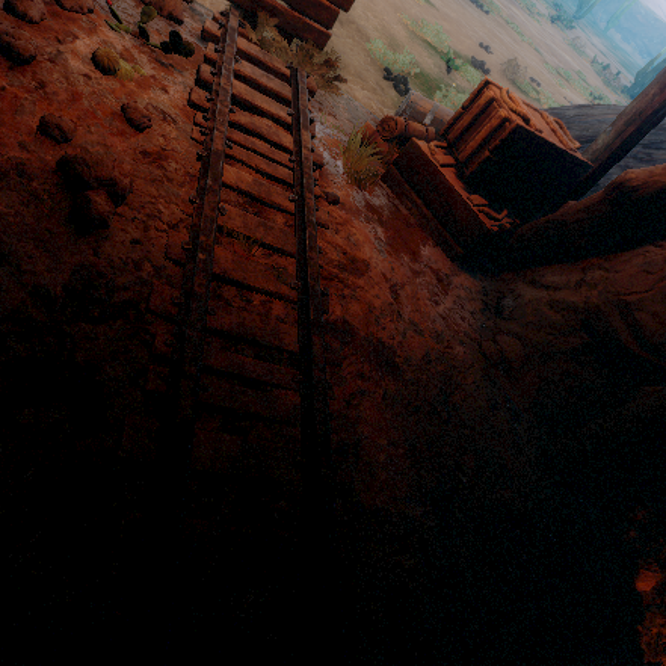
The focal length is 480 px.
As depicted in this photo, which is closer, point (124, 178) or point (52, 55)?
point (124, 178)

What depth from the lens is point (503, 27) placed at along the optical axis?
60.2 feet

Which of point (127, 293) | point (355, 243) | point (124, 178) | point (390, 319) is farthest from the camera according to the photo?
point (355, 243)

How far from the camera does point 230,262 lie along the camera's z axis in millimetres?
2851

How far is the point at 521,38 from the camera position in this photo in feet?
62.3

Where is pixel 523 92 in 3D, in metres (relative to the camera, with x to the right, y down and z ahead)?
(4.92, -6.28, 13.14)

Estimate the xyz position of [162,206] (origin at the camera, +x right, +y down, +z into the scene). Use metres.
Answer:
(-1.01, -0.74, 2.77)

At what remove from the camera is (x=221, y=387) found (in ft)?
7.72

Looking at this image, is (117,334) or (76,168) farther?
(76,168)

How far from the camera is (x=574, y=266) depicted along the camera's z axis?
13.9ft

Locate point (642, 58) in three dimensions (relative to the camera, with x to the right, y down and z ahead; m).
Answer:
(39.47, -35.36, 65.91)

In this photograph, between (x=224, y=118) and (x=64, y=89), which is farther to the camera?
(x=224, y=118)

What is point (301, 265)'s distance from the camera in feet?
10.4

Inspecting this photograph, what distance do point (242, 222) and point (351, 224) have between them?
1.07 m

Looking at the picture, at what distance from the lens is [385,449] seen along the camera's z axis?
278 centimetres

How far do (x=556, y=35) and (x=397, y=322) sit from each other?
3037 centimetres

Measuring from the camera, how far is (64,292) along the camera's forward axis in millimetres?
2158

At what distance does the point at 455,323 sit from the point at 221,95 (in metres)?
2.50

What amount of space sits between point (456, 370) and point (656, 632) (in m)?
2.01

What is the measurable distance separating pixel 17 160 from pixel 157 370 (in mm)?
1319

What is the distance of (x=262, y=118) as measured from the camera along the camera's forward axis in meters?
4.06

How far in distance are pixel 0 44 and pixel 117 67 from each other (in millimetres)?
703

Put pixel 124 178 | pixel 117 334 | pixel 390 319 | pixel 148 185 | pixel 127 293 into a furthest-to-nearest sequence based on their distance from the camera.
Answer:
pixel 390 319
pixel 148 185
pixel 124 178
pixel 127 293
pixel 117 334
